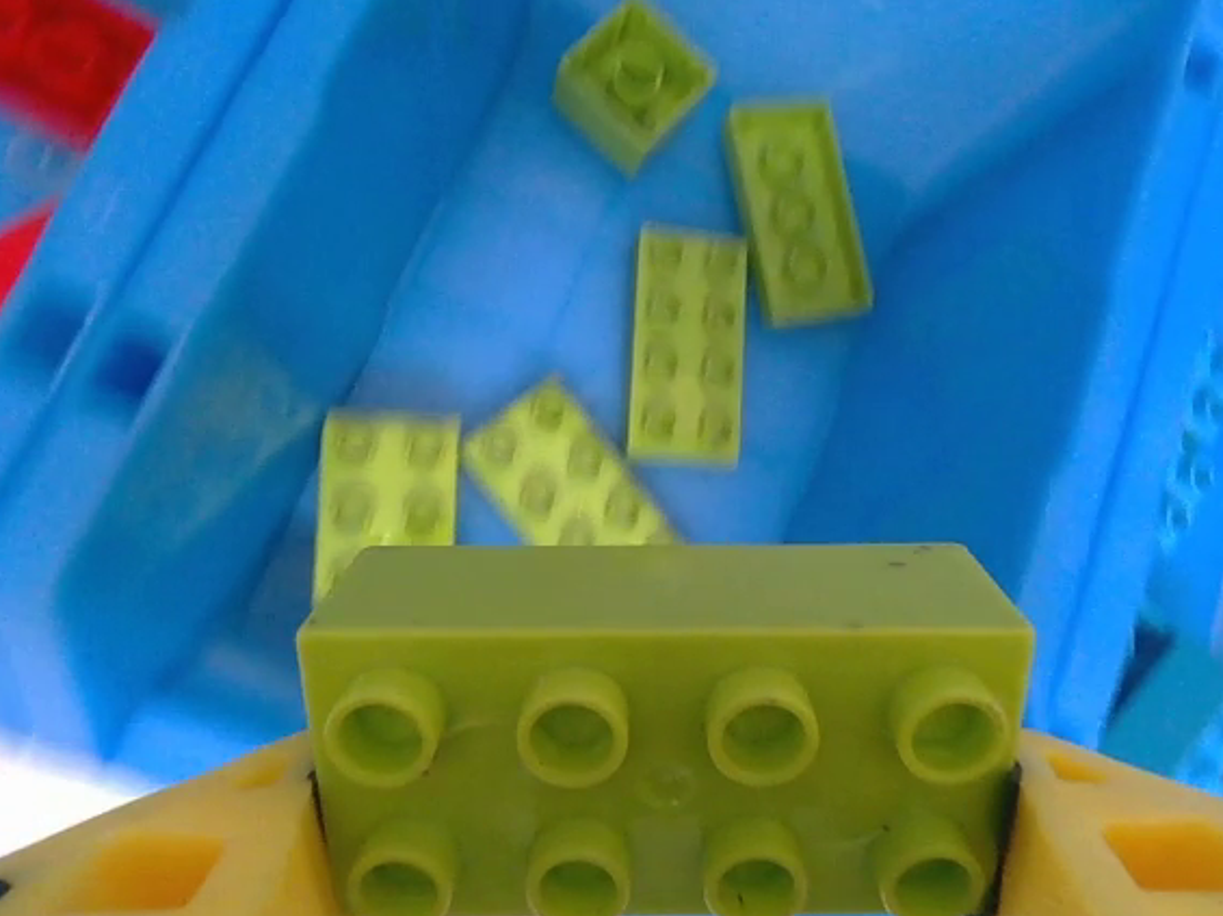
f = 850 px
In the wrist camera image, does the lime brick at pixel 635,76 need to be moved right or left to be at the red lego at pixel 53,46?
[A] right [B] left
B
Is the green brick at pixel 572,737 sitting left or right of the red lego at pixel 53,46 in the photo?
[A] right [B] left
A
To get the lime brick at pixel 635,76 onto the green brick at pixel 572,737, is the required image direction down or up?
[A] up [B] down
B
